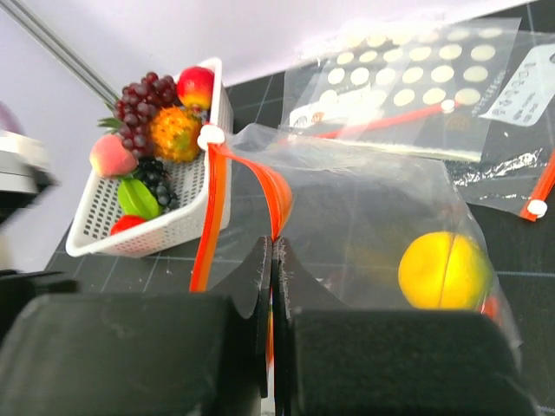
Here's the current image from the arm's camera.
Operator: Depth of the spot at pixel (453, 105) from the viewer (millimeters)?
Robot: 435 millimeters
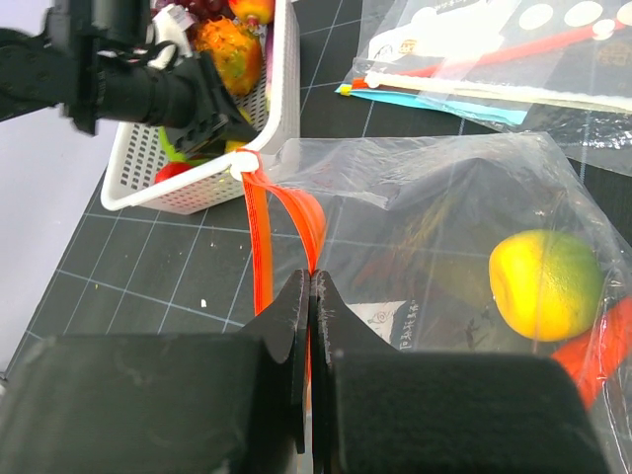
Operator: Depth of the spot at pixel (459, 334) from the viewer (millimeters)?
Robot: 303 millimeters
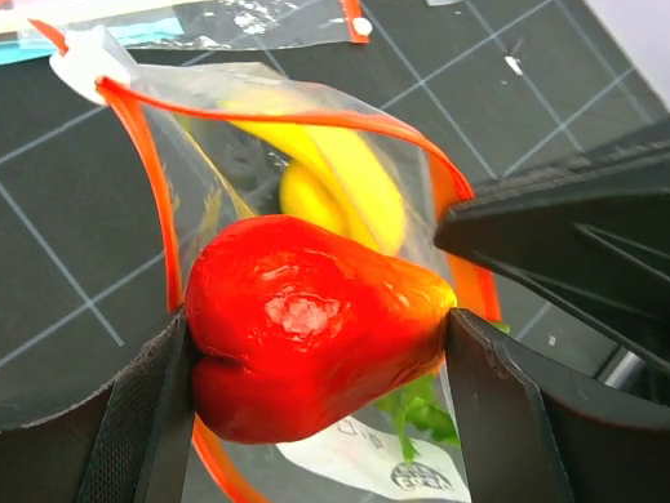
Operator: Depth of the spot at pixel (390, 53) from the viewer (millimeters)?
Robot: 436 millimeters
